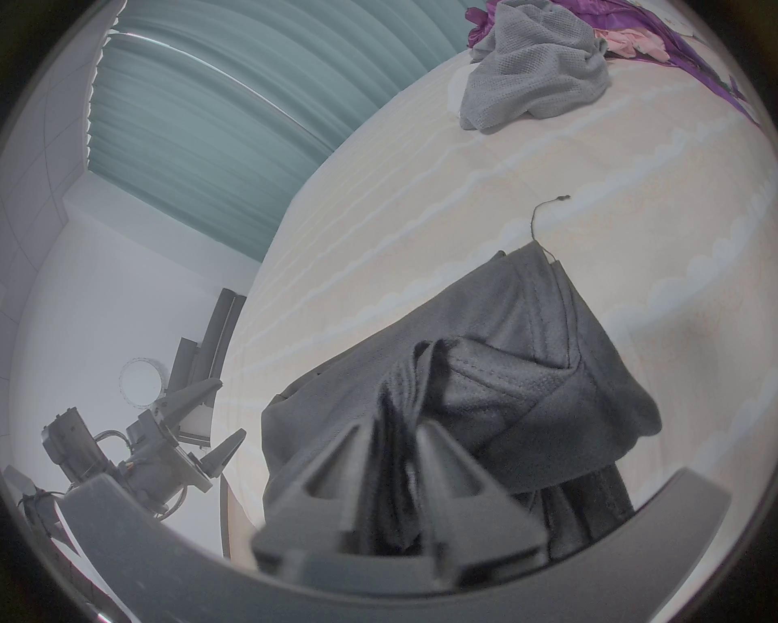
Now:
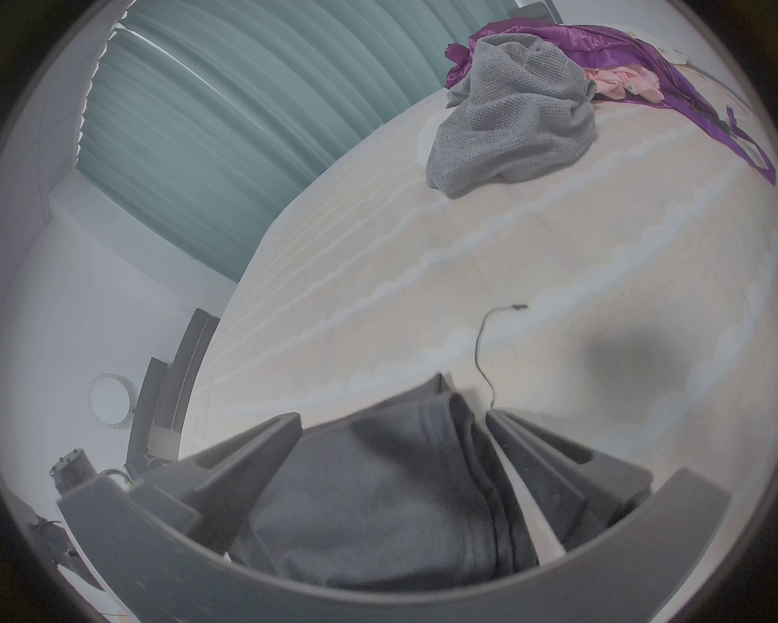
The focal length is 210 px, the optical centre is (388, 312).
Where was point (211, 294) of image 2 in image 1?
[236, 273]
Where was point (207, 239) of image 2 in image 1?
[230, 220]
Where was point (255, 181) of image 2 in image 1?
[274, 158]
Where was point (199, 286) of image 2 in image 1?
[225, 266]
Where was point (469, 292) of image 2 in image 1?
[516, 195]
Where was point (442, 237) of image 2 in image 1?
[483, 161]
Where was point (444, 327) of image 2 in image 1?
[498, 223]
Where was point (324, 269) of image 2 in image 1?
[364, 211]
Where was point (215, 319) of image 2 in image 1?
[242, 296]
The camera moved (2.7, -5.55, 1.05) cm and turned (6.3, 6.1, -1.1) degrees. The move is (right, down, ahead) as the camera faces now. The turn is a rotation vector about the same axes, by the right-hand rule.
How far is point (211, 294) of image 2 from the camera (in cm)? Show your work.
In image 1: (236, 273)
Lens distortion: too large to triangulate
Depth by eye ≈ 185.4 cm
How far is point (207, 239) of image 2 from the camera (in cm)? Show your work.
In image 1: (230, 220)
Lens distortion: too large to triangulate
Depth by eye ≈ 158.9 cm
